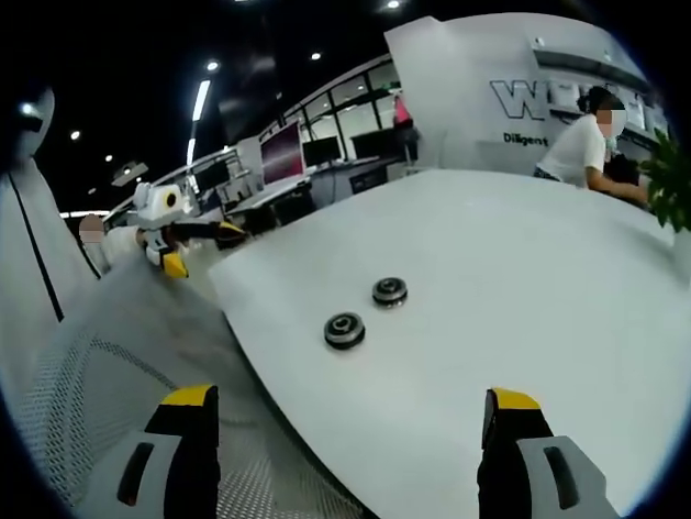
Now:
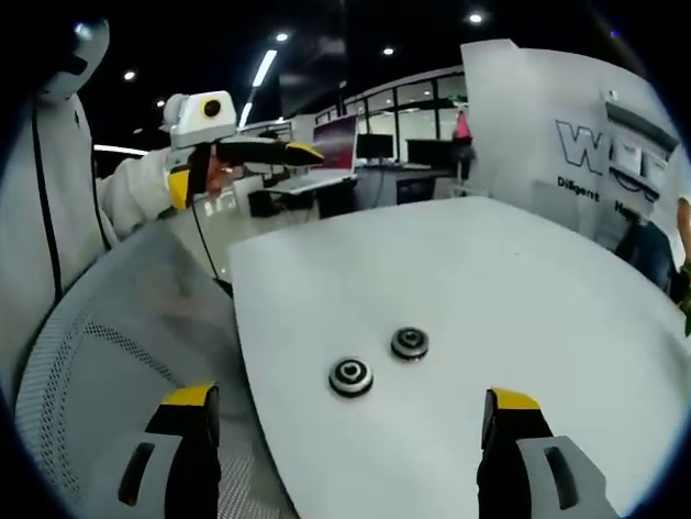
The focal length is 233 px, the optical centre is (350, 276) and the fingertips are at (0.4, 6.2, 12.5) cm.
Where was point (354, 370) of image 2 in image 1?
[345, 322]
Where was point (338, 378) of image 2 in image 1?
[332, 333]
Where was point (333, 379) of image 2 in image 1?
[327, 335]
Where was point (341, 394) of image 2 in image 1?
[336, 347]
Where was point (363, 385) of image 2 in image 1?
[355, 334]
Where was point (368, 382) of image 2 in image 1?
[360, 330]
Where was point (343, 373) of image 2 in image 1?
[335, 327]
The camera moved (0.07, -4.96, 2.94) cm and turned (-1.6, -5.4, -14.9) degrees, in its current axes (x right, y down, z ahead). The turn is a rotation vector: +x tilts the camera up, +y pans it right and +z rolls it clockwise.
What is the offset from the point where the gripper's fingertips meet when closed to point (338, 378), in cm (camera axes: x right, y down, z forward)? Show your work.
Match in image 1: (332, 333)
Lens distortion: too large to triangulate
Estimated depth ≈ 20.6 cm
Right of the camera ≈ -1.1 cm
Down from the camera ≈ 9.7 cm
Offset = (right, down, depth) − fingertips = (-1.1, 9.7, 20.6) − (0.4, 6.2, 12.5) = (-1.5, 3.5, 8.1) cm
Is that point where the fingertips would close? no
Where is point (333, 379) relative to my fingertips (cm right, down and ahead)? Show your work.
Match in image 1: (327, 335)
Lens distortion: too large to triangulate
Estimated depth ≈ 20.7 cm
Right of the camera ≈ -1.6 cm
Down from the camera ≈ 9.9 cm
Offset = (right, down, depth) − fingertips = (-1.6, 9.9, 20.7) − (0.4, 6.2, 12.5) = (-2.0, 3.7, 8.2) cm
Is that point where the fingertips would close? no
